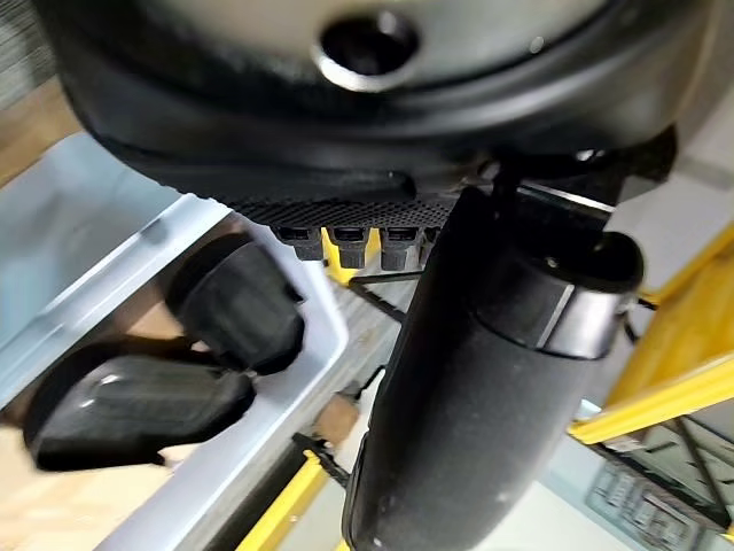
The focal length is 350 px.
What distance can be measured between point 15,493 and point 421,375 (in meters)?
0.530

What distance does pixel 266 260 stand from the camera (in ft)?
1.451

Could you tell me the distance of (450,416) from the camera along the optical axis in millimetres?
61

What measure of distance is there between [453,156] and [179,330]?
0.467m

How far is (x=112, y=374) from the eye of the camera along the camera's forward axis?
0.371 metres

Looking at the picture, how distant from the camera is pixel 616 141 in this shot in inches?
1.99

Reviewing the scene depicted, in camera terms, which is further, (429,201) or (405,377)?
(429,201)

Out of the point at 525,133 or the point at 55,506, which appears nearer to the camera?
the point at 525,133

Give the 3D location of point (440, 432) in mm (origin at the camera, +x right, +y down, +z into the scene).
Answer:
(10, 26, 63)

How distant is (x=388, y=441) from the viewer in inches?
2.76

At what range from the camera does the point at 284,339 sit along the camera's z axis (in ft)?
1.859

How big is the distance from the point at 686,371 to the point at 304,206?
656 mm

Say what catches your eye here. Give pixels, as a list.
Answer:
- box [116, 229]

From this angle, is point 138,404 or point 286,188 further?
point 138,404

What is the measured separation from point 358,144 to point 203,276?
0.396 meters

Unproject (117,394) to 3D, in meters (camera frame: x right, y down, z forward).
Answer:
(-0.290, 0.114, 0.380)

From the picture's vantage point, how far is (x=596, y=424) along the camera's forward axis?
0.757m

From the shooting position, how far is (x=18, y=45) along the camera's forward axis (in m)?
0.455
